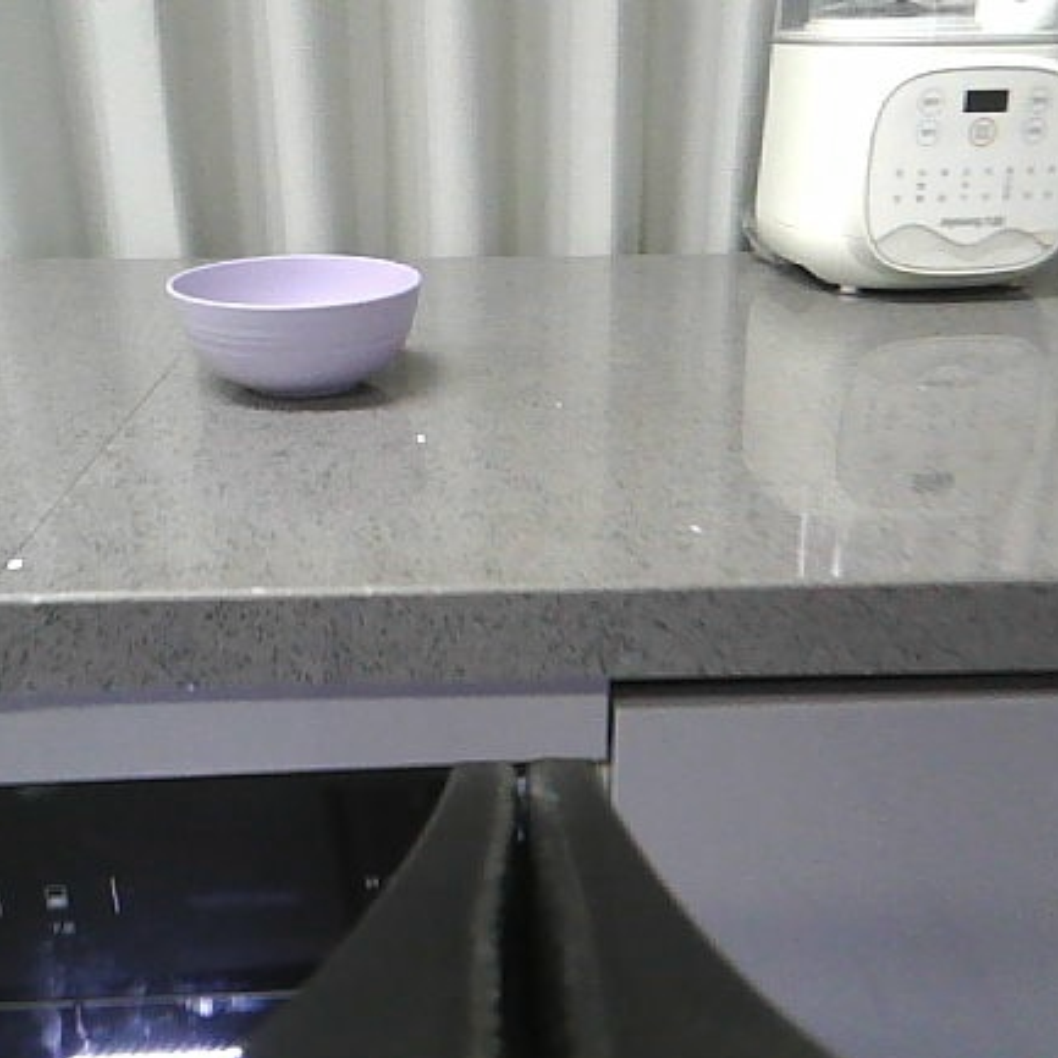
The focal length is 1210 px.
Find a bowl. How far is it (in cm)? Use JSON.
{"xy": [299, 328], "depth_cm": 59.6}
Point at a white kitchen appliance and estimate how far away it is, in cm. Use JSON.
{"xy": [924, 120], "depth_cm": 78.6}
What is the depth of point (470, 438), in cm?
58.9
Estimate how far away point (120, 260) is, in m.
0.996
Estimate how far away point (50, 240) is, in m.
1.032
